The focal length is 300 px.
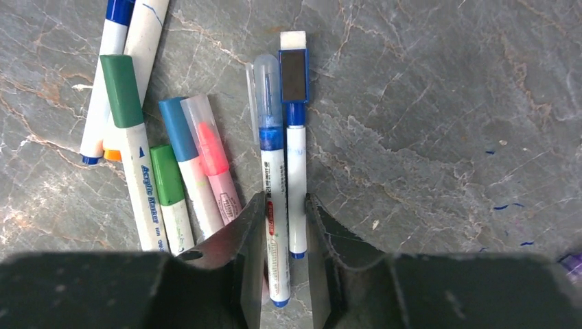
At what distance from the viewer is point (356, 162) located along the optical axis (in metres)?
0.15

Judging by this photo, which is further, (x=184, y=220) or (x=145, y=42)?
(x=184, y=220)

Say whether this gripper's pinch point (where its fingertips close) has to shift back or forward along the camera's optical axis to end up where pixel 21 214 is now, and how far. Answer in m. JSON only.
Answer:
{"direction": "forward", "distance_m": 0.020}

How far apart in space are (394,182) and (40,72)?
0.19 m

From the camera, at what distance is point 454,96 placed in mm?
140

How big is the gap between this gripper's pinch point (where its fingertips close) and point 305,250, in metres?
0.03

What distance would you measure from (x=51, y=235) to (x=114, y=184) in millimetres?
55

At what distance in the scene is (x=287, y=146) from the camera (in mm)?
142

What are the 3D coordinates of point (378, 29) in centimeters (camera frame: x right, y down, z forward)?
(4.0, -6.2, 13.4)

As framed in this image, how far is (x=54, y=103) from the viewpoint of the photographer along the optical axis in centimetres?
15.0

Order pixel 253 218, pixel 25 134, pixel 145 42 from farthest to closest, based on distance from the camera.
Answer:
pixel 25 134 > pixel 145 42 > pixel 253 218

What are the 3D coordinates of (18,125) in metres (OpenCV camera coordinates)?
(-0.142, -0.021, 0.155)

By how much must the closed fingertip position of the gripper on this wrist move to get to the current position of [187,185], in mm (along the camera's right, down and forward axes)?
(-50, -7, 0)

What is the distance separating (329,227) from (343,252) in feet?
0.07

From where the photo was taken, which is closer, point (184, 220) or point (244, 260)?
point (244, 260)

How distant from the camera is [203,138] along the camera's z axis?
142 mm

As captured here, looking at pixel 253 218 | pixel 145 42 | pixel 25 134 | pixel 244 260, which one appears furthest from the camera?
pixel 25 134

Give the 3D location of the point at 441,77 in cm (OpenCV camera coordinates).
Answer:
(7.1, -4.1, 13.8)

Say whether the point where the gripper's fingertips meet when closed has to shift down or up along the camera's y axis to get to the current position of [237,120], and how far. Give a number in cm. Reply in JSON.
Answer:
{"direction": "up", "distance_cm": 3.9}

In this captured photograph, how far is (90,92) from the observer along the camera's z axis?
0.486ft

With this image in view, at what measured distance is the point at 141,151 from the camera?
5.52 inches

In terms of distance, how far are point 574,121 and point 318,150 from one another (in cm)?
12.3

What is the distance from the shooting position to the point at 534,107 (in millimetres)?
140

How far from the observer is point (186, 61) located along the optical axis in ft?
0.47

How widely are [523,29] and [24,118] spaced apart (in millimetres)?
246

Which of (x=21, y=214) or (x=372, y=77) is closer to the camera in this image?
(x=372, y=77)

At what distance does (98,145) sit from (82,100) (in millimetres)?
25
